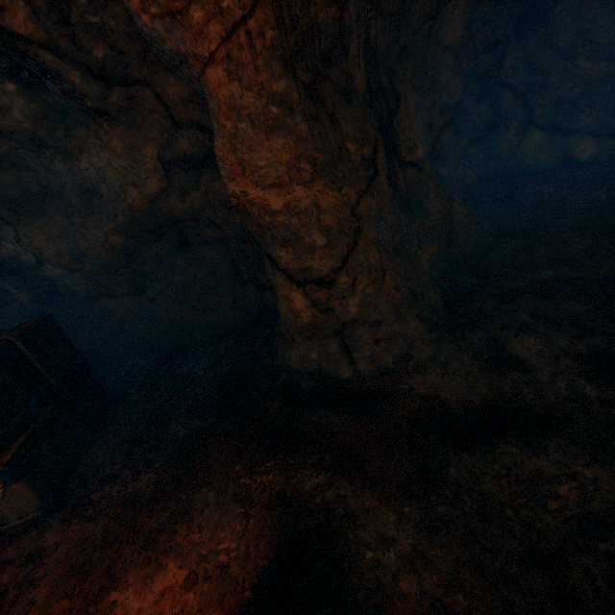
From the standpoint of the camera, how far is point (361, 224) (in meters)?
3.62

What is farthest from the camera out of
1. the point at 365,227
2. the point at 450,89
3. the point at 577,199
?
the point at 450,89

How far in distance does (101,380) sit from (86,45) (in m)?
4.48

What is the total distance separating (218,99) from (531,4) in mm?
8195

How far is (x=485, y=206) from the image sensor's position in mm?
7582

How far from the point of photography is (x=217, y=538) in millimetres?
2496

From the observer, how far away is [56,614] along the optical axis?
242 centimetres

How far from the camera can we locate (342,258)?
3.40 m

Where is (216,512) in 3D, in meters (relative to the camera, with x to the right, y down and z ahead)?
(-0.80, 1.80, 2.71)

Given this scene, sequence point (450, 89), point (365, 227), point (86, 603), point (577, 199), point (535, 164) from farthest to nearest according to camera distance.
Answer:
point (535, 164) > point (450, 89) > point (577, 199) > point (365, 227) > point (86, 603)

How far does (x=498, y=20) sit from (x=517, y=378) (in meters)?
7.74

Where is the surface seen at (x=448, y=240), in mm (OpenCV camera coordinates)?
(2518, -1195, 5500)

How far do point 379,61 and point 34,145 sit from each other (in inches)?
217

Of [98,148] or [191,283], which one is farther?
[191,283]

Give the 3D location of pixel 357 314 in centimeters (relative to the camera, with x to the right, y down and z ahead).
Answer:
(58, 8, 356)

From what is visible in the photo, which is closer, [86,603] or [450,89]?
[86,603]

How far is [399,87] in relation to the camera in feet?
16.2

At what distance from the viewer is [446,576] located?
187 centimetres

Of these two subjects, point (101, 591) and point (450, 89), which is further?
point (450, 89)

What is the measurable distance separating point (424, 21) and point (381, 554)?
23.0 feet

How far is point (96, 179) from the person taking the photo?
5.15 meters

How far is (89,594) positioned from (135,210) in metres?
4.85

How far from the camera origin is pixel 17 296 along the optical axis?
21.2ft
